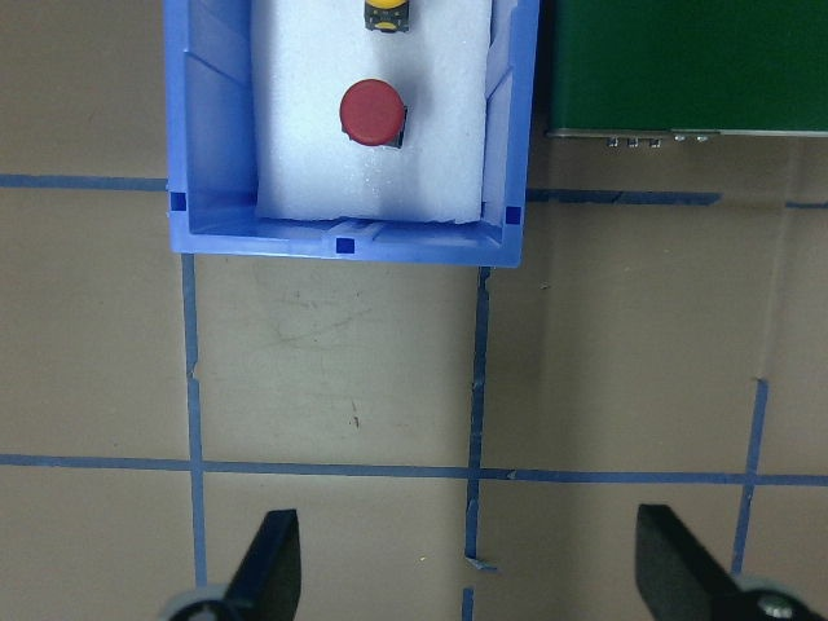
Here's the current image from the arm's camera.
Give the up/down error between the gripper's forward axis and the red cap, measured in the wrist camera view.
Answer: You need 15.6 centimetres up.
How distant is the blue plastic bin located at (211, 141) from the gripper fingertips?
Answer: I estimate 29.2 centimetres.
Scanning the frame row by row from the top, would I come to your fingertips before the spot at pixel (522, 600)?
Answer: Yes.
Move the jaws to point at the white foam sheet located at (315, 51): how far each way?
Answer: Adjust 8.5 centimetres to the left and 21.3 centimetres up.
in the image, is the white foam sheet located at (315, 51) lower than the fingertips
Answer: No.
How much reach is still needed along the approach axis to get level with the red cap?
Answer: Still 21.4 centimetres.
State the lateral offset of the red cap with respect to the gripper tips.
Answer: 4.0 centimetres to the left or so.
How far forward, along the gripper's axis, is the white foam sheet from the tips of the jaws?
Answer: Around 28.3 centimetres to go.
